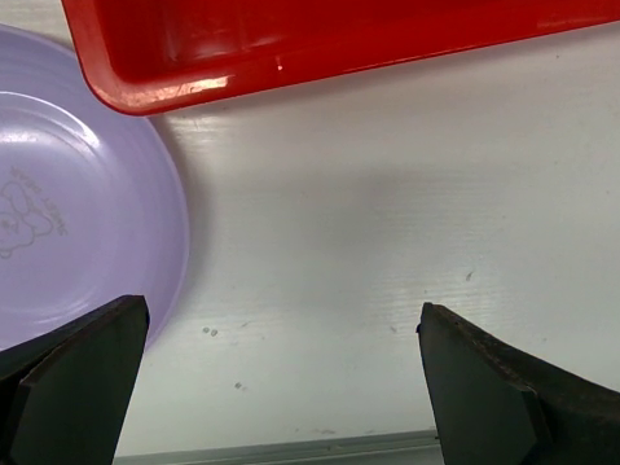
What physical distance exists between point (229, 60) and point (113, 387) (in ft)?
0.45

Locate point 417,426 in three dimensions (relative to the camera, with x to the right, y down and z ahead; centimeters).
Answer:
(7.3, 13.1, 33.9)

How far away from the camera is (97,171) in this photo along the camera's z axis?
0.907 feet

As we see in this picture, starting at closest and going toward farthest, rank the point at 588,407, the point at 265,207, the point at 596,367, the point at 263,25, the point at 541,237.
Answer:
the point at 588,407 < the point at 263,25 < the point at 265,207 < the point at 541,237 < the point at 596,367

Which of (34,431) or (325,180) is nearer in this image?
(34,431)

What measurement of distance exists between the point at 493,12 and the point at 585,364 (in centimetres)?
24.9

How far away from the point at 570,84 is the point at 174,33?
0.22 meters

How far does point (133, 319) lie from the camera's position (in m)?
0.14

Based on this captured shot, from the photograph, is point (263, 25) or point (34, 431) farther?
point (263, 25)

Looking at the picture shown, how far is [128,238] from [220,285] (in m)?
0.06

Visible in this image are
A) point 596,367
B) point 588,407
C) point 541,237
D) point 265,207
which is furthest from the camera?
point 596,367

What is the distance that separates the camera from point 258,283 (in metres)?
0.30

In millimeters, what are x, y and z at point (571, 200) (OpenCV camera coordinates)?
(161, -20, 315)

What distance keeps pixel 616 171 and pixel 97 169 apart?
306 mm

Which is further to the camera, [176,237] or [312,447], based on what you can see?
[312,447]

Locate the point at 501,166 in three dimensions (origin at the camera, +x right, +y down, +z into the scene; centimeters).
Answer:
(11.3, -3.9, 30.5)

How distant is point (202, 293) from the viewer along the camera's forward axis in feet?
0.99

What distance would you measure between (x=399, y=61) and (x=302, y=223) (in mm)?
116

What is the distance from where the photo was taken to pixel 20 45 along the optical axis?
244 millimetres

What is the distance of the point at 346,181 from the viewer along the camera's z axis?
0.30 m

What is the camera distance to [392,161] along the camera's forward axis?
29.6 centimetres

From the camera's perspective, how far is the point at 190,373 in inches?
12.25

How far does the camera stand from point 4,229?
0.28 m
